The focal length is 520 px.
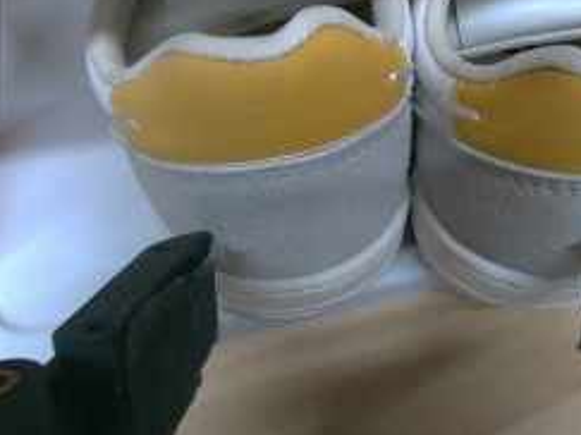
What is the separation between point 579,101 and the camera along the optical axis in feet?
0.238

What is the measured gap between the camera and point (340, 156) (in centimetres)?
8.6

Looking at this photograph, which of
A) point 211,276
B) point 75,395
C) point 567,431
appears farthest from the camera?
point 567,431

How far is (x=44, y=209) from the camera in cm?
15.3

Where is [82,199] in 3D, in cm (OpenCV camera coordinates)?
(-5.8, -0.5, 15.4)

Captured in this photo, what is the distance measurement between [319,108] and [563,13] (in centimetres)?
4.5

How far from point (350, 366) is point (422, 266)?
3.3 cm

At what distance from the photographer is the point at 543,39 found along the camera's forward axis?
0.086 meters

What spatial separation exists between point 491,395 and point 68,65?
161 mm

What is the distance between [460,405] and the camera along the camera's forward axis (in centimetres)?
12.7

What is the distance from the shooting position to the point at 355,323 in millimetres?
139

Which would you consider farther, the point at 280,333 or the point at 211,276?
the point at 280,333

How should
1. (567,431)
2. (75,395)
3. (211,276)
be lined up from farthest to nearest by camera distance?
1. (567,431)
2. (211,276)
3. (75,395)

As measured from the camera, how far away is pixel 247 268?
0.103 meters

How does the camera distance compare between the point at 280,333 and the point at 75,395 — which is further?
the point at 280,333

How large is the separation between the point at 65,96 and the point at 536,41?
0.458ft

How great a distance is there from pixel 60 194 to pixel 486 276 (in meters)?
0.118

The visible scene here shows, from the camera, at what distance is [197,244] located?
0.090m

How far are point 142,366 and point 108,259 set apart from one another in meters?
0.080

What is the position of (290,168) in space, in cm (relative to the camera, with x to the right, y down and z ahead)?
(0.0, -0.8, 8.5)

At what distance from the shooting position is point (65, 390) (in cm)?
6.7

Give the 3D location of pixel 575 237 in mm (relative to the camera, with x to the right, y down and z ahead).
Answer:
(52, 4, 89)

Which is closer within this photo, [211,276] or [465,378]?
[211,276]
